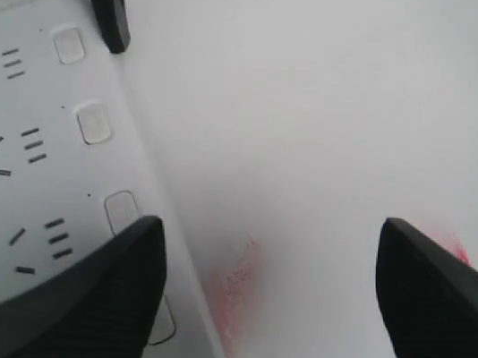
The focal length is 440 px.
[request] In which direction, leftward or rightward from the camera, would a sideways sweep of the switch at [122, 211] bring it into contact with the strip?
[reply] leftward
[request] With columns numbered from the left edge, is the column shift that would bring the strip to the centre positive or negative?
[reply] positive
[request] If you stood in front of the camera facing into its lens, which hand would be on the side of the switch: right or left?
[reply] right
